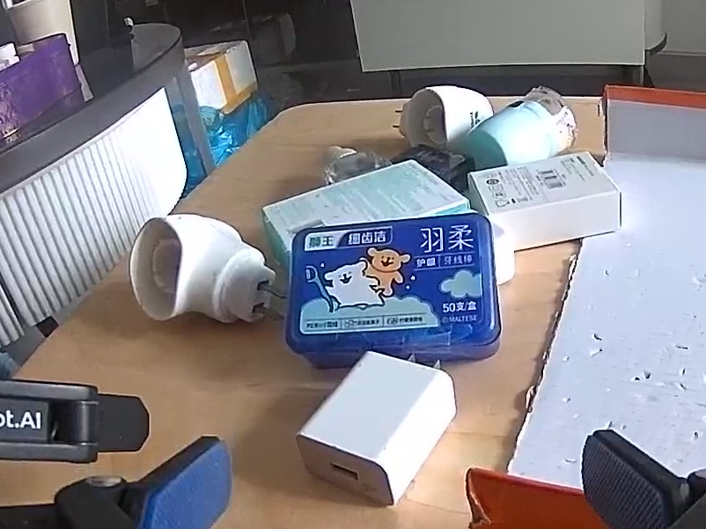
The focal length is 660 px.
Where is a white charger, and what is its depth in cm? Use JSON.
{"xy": [377, 437], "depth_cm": 22.9}
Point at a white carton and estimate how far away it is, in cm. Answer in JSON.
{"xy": [544, 195], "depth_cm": 35.5}
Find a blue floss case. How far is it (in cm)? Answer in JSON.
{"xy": [394, 292], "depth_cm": 27.9}
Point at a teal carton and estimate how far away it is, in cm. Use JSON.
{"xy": [362, 202], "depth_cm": 36.6}
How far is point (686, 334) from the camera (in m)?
0.284
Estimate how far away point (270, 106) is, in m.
1.581
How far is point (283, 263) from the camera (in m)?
0.350
